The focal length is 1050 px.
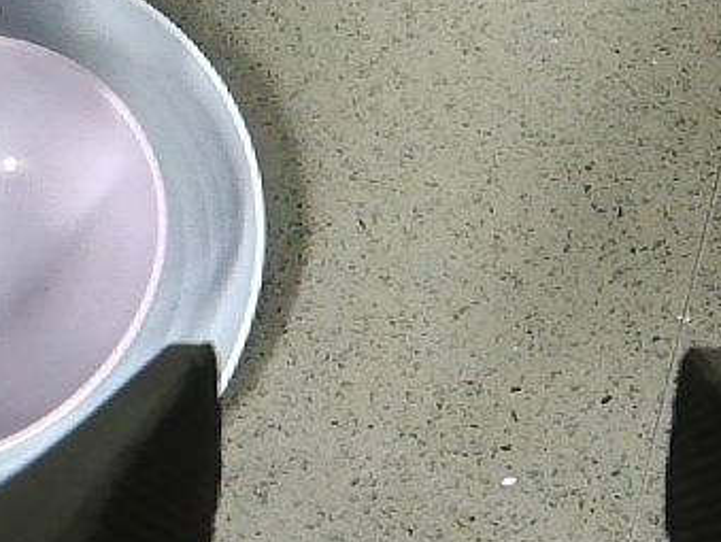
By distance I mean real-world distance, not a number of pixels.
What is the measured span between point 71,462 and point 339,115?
321mm

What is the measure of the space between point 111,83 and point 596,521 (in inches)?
9.04

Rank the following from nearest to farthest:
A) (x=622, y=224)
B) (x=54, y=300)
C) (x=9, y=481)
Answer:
(x=9, y=481), (x=54, y=300), (x=622, y=224)

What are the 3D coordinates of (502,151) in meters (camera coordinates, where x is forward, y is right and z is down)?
(0.399, 0.055, -0.045)

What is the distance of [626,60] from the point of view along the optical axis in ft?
1.344

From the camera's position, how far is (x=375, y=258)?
15.29 inches

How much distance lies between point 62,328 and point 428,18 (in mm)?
181

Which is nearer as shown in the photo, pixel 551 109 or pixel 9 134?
pixel 9 134

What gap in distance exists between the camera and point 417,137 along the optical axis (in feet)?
1.317

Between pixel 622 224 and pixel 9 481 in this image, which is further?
pixel 622 224

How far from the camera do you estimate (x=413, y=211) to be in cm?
39.3

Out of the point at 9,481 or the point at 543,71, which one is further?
the point at 543,71

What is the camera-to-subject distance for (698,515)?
0.109 meters

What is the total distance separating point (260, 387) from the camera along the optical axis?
1.232ft

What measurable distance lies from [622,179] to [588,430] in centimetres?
9.6

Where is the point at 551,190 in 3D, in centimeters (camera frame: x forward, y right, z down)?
(39.5, 7.3, -3.0)

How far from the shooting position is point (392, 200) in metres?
0.395

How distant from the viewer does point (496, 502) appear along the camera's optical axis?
36.4 centimetres

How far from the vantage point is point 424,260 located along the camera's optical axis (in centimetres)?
38.8

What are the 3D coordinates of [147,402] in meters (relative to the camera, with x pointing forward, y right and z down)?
(0.102, -0.020, 0.012)

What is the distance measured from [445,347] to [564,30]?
0.139 meters

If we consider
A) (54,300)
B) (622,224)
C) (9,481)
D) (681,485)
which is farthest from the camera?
(622,224)

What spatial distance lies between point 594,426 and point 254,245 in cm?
13.4
